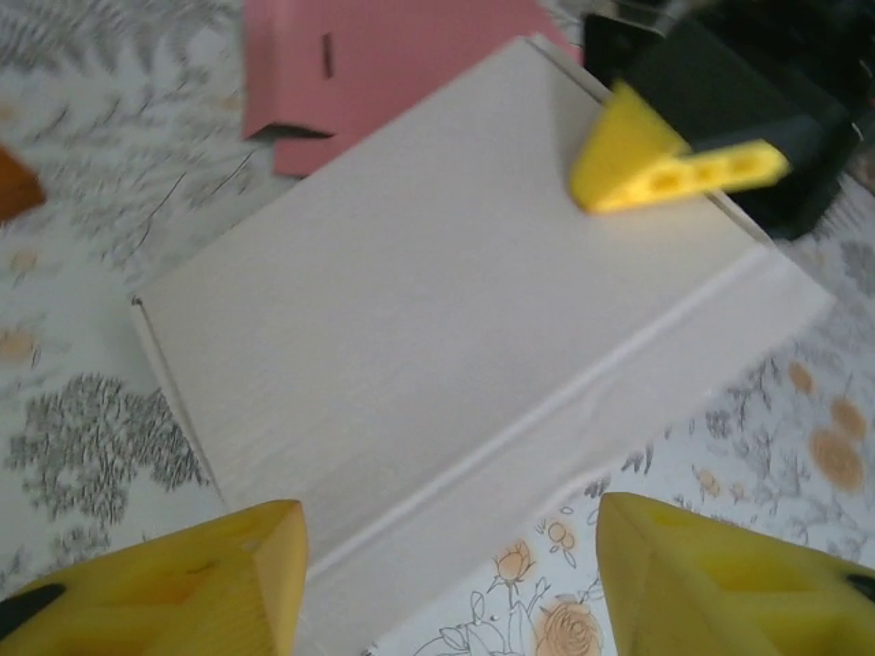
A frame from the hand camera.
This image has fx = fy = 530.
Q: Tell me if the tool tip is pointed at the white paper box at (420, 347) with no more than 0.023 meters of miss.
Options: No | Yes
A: Yes
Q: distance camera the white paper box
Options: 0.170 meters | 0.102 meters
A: 0.170 meters
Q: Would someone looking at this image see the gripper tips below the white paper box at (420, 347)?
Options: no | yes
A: yes
